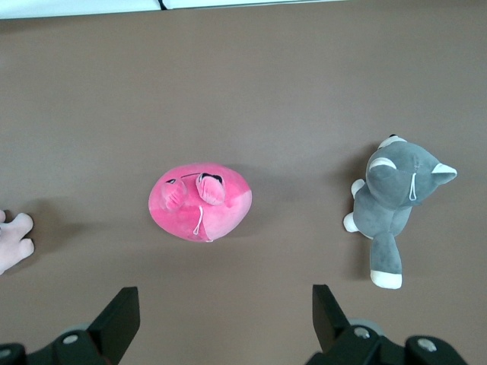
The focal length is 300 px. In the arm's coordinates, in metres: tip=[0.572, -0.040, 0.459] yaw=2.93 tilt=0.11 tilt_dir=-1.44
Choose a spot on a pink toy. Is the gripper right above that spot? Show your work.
Pink toy: pixel (198, 201)
Going straight down, the gripper lands at: (245, 212)
Offset right in the picture ≈ -0.070 m
Offset up in the picture ≈ 0.028 m
Picture right, in the arm's axes = (cos(yaw), sin(yaw)) = (cos(2.93), sin(2.93)) = (-0.978, 0.210)
Picture up, in the arm's axes = (-sin(yaw), cos(yaw)) = (-0.210, -0.978)
Move = offset right · picture right + offset up · picture up = -0.070 · (-0.978, 0.210) + 0.028 · (-0.210, -0.978) = (0.063, -0.042) m
Target = tip + move = (0.572, -0.040) + (0.063, -0.042) = (0.635, -0.082) m
Distance to move = √(0.063² + (-0.042)²) = 0.076 m
Lined up (within 0.02 m)? 0.076 ≥ 0.02, so no
